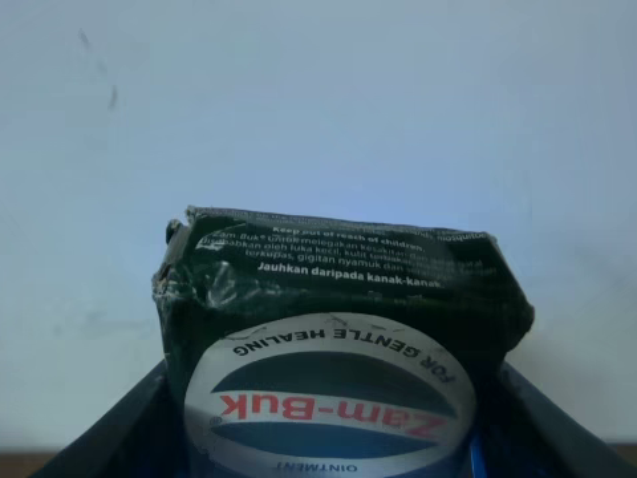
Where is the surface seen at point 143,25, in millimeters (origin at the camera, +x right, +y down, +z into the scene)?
(-84, -102, 204)

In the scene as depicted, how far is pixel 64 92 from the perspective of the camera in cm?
22.5

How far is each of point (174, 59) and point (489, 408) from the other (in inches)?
8.11

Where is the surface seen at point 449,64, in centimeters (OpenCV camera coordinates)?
(6.1, -8.1, 19.9)

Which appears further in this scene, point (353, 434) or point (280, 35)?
point (280, 35)

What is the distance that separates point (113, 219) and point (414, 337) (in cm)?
23.6

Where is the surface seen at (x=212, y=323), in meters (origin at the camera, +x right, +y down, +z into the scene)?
(-0.016, 0.013, 0.066)

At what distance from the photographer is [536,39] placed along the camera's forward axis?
19.1 centimetres

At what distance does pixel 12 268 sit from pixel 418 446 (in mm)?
302

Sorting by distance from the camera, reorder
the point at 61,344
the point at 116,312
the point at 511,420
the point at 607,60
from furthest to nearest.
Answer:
the point at 61,344 > the point at 116,312 > the point at 607,60 > the point at 511,420

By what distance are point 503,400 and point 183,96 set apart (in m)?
0.204

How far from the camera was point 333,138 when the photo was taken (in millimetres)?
221

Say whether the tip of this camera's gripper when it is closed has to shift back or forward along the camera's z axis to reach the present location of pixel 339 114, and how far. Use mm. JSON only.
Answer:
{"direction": "forward", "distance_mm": 120}

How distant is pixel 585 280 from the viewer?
247 millimetres

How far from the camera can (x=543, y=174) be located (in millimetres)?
219

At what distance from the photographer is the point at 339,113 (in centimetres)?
21.4

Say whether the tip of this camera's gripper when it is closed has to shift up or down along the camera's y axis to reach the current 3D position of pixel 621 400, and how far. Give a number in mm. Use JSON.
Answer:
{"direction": "down", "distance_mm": 76}

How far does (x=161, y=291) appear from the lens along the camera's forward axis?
6.7 cm

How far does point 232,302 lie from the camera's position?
0.065m

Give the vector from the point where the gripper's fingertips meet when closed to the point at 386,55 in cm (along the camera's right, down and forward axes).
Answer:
(3.2, -12.0, 10.4)

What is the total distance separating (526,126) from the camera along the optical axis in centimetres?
21.0

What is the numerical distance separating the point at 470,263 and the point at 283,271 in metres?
0.033

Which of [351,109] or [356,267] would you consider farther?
[351,109]

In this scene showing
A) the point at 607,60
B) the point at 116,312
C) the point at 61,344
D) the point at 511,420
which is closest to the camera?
the point at 511,420

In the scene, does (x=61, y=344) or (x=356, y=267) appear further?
(x=61, y=344)

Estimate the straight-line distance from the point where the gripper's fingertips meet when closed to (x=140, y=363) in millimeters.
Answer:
259
